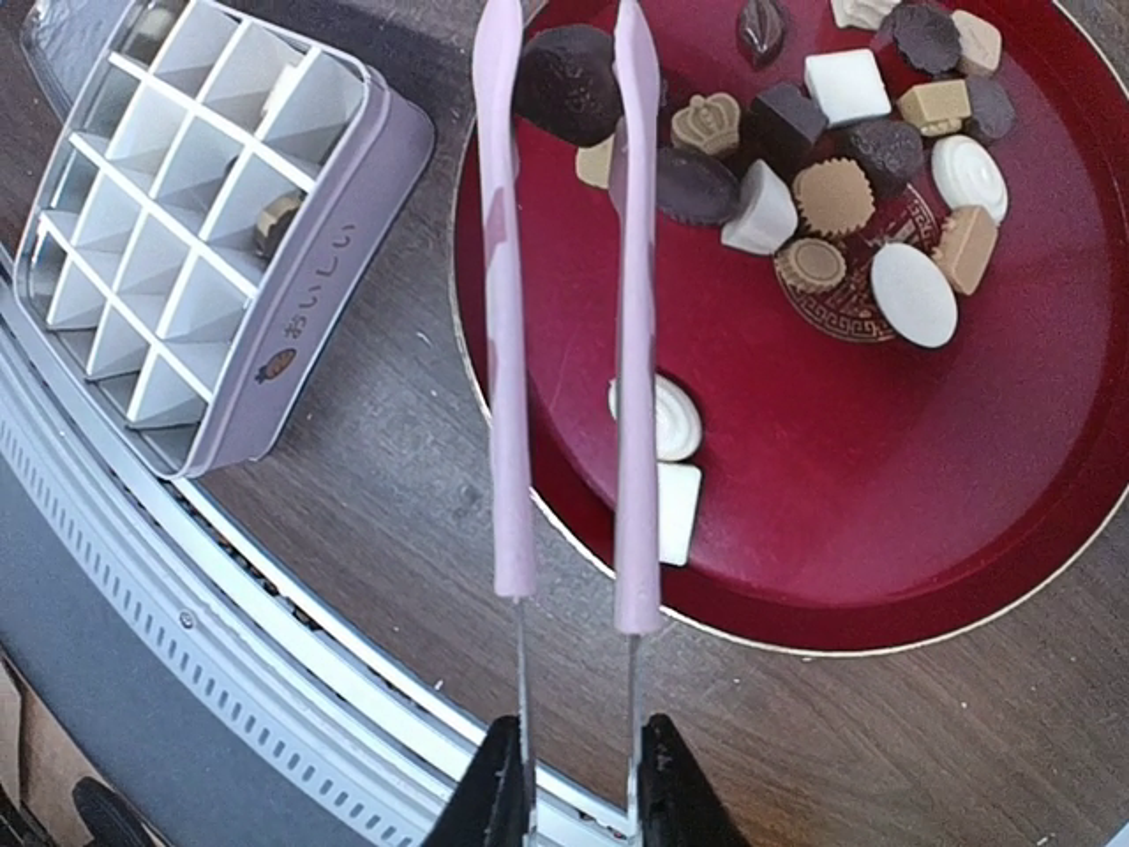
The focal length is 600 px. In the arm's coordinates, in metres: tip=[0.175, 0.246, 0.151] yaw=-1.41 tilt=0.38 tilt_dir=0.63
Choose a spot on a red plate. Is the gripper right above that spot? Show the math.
Red plate: at (895, 489)
Where the gripper would land: (645, 529)
Gap right in the image ≈ 0.100 m
Gap up in the image ≈ 0.014 m
Image right, in the arm's axes = (cos(yaw), sin(yaw)) = (cos(-1.41), sin(-1.41)) = (0.160, -0.987)
Image up, in the arm's axes = (-sin(yaw), cos(yaw)) = (0.987, 0.160)
Move = gap right × image right + gap up × image up = 0.100 × (0.160, -0.987) + 0.014 × (0.987, 0.160) = (0.030, -0.096) m
Target = tip + move = (0.175, 0.246) + (0.030, -0.096) = (0.205, 0.150) m
Distance to move = √(0.030² + (-0.096)²) = 0.101 m
Lined up (within 0.02 m)? 0.101 ≥ 0.02, so no
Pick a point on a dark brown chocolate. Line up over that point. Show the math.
Dark brown chocolate: at (695, 186)
Where the gripper would land: (645, 529)
Gap right in the image ≈ 0.021 m
Gap up in the image ≈ 0.125 m
Image right, in the arm's axes = (cos(yaw), sin(yaw)) = (cos(-1.41), sin(-1.41)) = (0.160, -0.987)
Image up, in the arm's axes = (-sin(yaw), cos(yaw)) = (0.987, 0.160)
Move = gap right × image right + gap up × image up = 0.021 × (0.160, -0.987) + 0.125 × (0.987, 0.160) = (0.127, -0.001) m
Target = tip + move = (0.175, 0.246) + (0.127, -0.001) = (0.302, 0.245) m
Distance to move = √(0.127² + (-0.001)²) = 0.127 m
Lined up already (within 0.02 m)? 0.127 ≥ 0.02, so no
